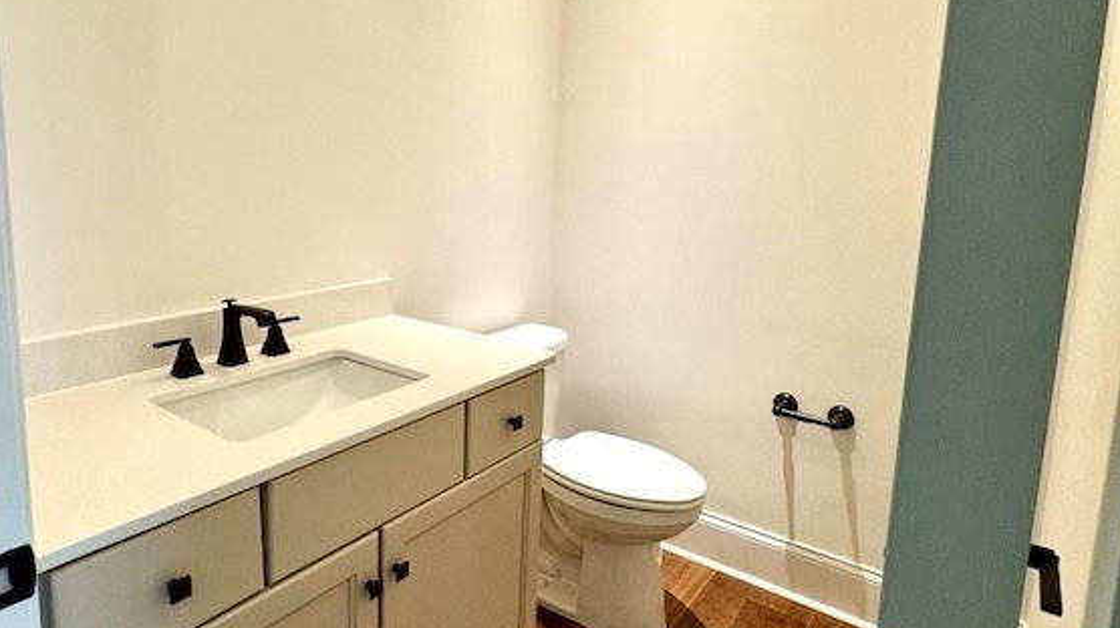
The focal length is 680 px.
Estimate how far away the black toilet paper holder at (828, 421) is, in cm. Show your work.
Endpoints: (771, 403), (855, 422)
Actual size ≈ 24.7 cm
Size in the image = √((855 - 771)² + (422 - 403)²) = 86 px
Depth = focal length · actual size / size in the image = 680 · 24.7 / 86 = 195.3 cm
